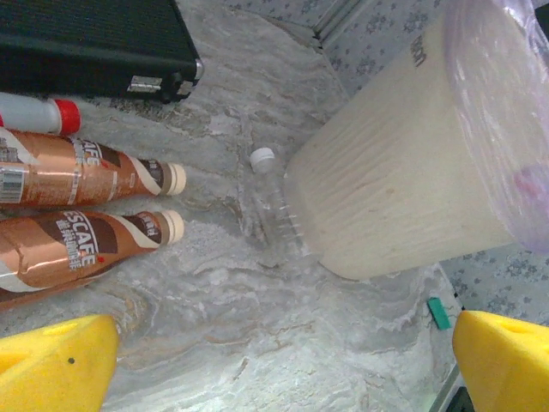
(1) Someone who gets it right says the orange-brown bottle near 56,252 is on which side of the gripper in the camera view, right or left?
A: right
B: left
Solution: B
(2) Viewing the camera frame correctly, on which side of the gripper is the red cap near 69,112, right or left?
A: right
B: left
Solution: B
